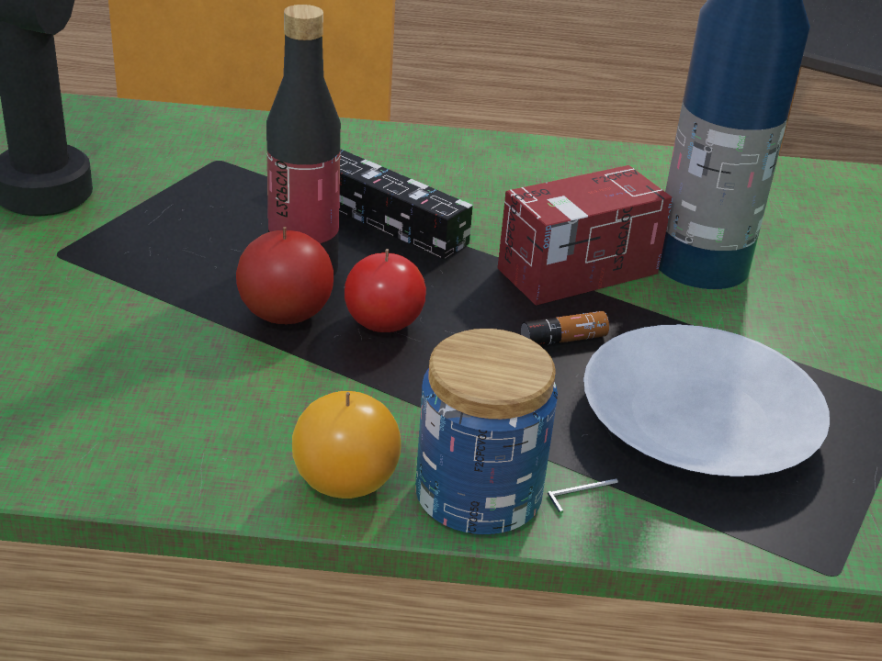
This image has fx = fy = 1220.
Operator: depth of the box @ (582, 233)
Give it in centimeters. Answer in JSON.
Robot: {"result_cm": 102.2}
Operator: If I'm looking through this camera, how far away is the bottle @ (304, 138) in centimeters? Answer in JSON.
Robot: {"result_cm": 96.6}
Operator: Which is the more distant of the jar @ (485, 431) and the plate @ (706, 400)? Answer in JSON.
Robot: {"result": "plate"}
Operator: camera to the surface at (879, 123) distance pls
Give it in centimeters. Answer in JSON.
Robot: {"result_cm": 317.3}
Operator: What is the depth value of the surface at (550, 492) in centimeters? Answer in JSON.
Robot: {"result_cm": 84.5}
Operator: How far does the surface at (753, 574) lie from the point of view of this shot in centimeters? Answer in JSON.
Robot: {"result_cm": 79.8}
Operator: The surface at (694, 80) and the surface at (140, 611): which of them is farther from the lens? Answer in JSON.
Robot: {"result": "surface at (140, 611)"}
